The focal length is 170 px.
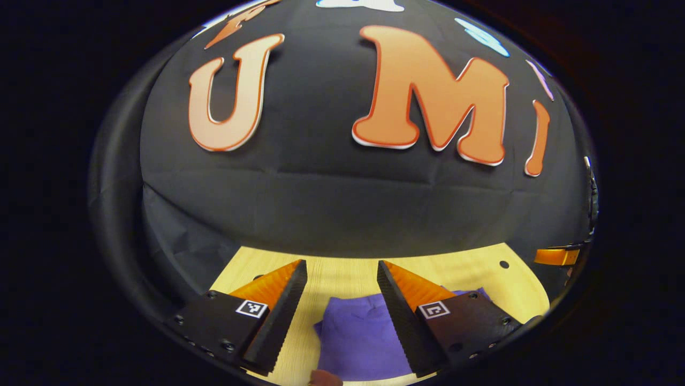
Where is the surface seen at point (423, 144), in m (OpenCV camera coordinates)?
(0.158, -0.113, 0.293)

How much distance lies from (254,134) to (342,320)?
1.558ft

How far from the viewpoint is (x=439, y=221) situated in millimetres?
415

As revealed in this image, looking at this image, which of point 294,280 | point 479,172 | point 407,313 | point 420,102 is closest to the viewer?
point 407,313

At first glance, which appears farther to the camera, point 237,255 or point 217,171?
point 237,255

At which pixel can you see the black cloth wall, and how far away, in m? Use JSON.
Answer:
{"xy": [342, 203], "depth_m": 0.385}

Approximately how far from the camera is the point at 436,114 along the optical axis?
9.73 inches

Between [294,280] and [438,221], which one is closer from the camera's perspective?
[294,280]

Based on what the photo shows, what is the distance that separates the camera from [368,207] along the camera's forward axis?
1.288ft

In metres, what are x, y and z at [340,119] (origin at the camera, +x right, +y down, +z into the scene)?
(-0.004, -0.152, 0.273)

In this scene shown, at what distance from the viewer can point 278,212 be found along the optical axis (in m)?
0.40

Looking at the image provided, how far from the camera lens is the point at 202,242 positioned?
0.39 meters

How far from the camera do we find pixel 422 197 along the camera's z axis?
371 mm

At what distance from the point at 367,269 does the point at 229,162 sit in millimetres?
485

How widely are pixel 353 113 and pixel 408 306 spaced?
30.3 cm

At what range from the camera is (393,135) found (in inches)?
11.06

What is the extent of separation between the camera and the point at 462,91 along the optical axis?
20.8 cm

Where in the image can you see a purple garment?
(358, 338)

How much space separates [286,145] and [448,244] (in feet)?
1.84

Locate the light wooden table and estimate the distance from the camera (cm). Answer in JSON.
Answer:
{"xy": [337, 273], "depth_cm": 43.9}
